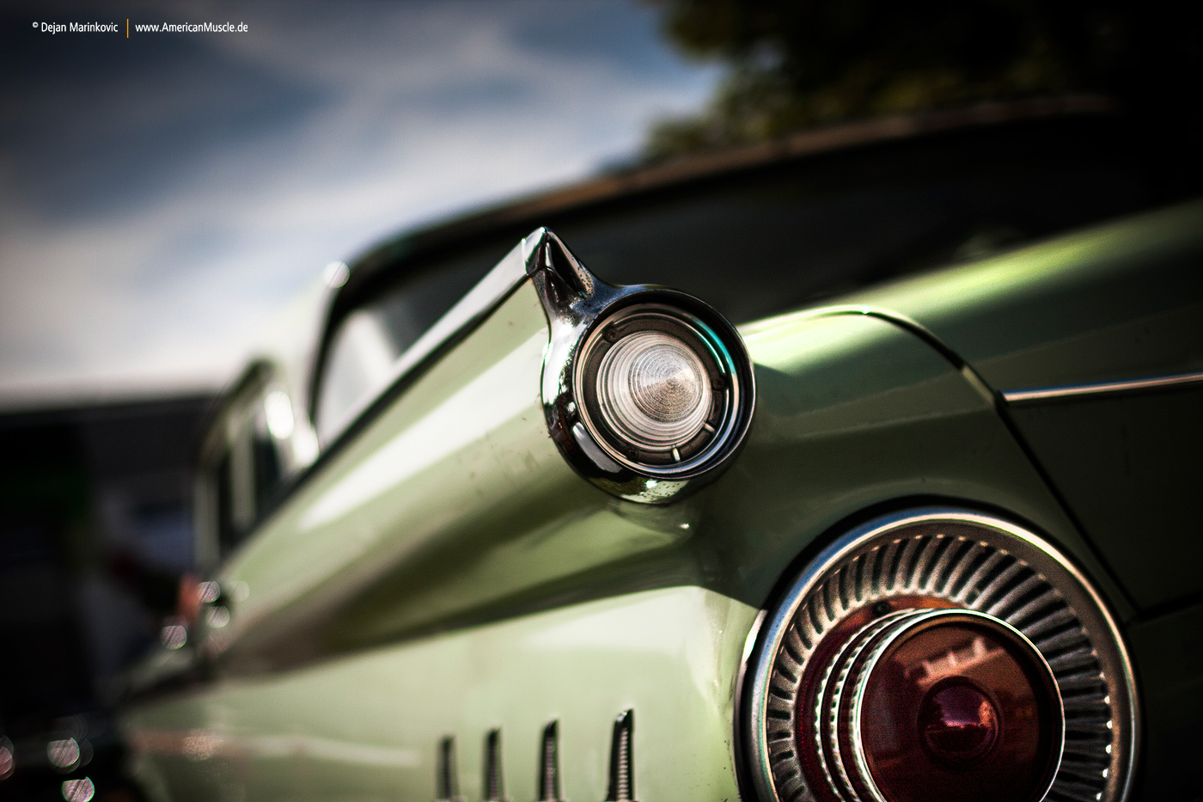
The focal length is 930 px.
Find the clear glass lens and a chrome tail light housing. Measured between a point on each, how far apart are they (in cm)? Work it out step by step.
Clear glass lens: at (653, 390), depth ≈ 58.4 cm
Chrome tail light housing: at (639, 379), depth ≈ 58.4 cm
Gap across the image ≈ 1.1 cm
Depth gap = 58.4 - 58.4 = 0.0 cm
Total distance = sqrt(gap across the image^2 + depth gap^2) = sqrt(1.1^2 + 0.0^2) = 1.1 cm
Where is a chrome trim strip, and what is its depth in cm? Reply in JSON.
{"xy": [447, 327], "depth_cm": 73.5}
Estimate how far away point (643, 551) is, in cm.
64.9
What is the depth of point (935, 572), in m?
0.63
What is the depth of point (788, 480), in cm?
63.1
